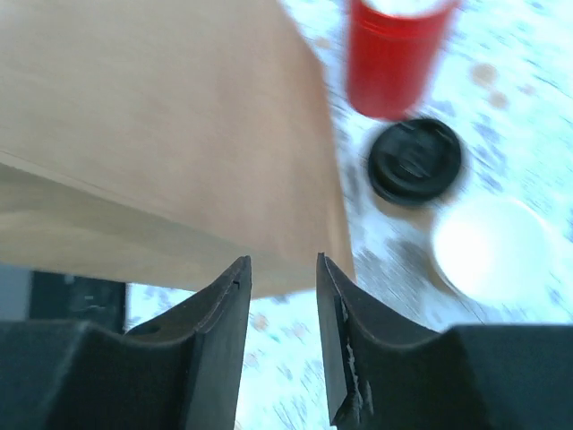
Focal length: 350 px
1. Compare the depth of pixel column 463, row 227 and pixel column 32, row 73; which is closer to the camera? Format: JSON
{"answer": "pixel column 32, row 73"}
2. Next: pixel column 431, row 181 or pixel column 467, row 24, which is closer to the camera? Format: JSON
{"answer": "pixel column 431, row 181"}
3. From where this photo was taken, how far away is pixel column 61, row 312? Measure in m. Format: JSON
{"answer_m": 0.417}
